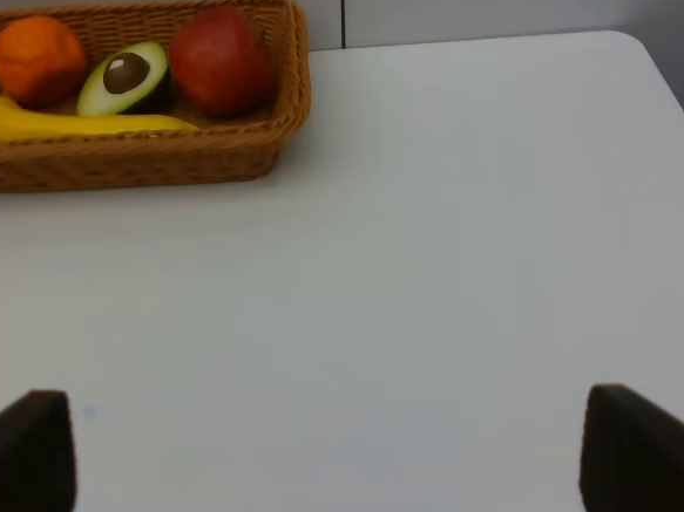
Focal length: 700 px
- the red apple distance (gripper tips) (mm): 450
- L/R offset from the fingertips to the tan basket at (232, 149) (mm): 55 left
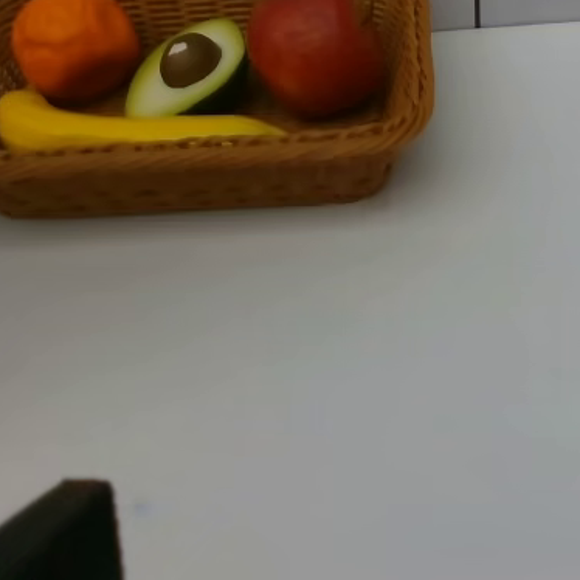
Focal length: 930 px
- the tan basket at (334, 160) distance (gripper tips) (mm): 383
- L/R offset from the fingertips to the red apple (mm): 69 left
